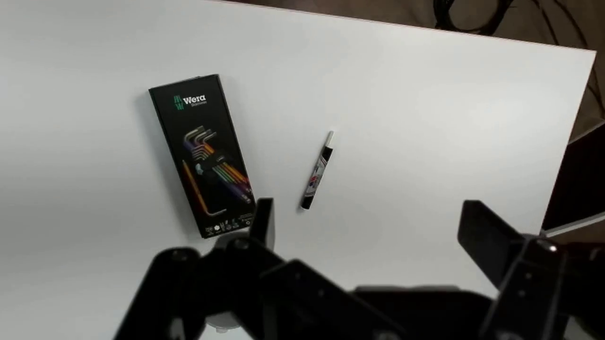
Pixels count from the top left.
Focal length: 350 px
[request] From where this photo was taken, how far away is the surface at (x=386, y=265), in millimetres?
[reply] From the lens, the surface at (x=386, y=265) is about 688 millimeters away.
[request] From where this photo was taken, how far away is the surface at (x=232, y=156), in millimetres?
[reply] From the lens, the surface at (x=232, y=156) is about 526 millimeters away.
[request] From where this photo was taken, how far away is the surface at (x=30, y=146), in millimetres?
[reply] From the lens, the surface at (x=30, y=146) is about 495 millimeters away.
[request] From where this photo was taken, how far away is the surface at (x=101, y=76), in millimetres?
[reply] From the lens, the surface at (x=101, y=76) is about 487 millimeters away.
